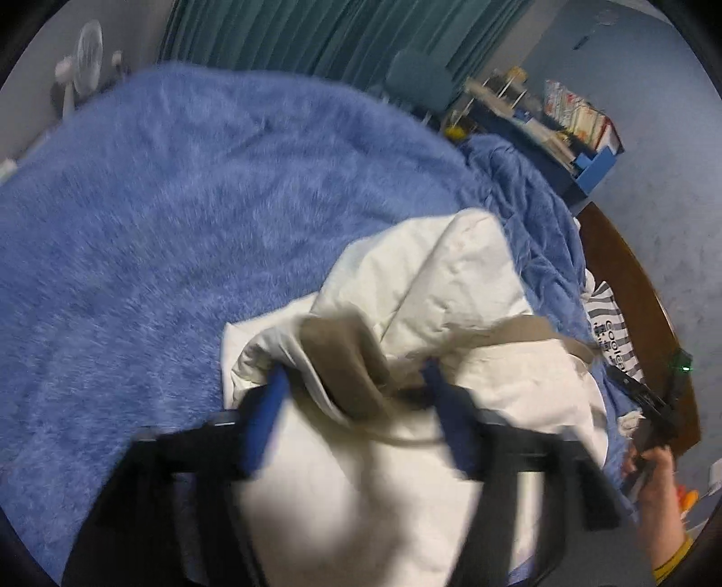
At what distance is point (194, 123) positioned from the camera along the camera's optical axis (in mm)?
349

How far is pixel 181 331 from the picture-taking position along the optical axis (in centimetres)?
19.7

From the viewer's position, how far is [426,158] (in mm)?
584

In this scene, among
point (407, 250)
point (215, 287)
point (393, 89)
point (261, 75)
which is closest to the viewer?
point (215, 287)

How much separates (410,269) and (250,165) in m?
0.279

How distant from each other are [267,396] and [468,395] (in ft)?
0.223

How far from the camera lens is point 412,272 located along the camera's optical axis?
0.259m

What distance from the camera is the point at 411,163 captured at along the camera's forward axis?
1.838 feet

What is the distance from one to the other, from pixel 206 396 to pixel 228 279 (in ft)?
0.371

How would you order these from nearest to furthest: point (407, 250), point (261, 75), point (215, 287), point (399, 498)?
point (399, 498) → point (215, 287) → point (407, 250) → point (261, 75)

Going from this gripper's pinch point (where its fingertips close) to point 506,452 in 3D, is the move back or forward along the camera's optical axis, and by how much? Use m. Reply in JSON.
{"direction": "back", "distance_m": 0.073}

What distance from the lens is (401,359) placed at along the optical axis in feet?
0.718

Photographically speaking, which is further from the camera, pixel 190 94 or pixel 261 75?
pixel 261 75

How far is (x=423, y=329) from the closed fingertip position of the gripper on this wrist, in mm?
112

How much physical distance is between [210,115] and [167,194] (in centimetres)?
26.9

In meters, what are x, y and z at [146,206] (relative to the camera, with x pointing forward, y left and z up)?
(0.210, 0.215, 0.091)

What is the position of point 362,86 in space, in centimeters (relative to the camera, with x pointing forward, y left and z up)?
(151.4, -2.2, 143.1)

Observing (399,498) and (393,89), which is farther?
(393,89)

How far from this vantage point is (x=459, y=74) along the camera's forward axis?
144.0 cm

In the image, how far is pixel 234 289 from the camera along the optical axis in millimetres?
245

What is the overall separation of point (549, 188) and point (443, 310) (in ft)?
2.561

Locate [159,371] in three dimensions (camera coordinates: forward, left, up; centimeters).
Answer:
(17.0, 15.6, -5.9)

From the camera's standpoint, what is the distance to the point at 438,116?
3.559ft

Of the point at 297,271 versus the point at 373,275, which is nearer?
the point at 373,275

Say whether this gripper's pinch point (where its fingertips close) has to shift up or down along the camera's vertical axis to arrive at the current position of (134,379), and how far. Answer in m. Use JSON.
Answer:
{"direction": "down", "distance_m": 0.029}

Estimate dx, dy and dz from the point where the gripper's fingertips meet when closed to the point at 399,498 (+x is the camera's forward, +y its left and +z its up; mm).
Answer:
(5, -25, -89)

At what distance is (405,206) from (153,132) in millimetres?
465
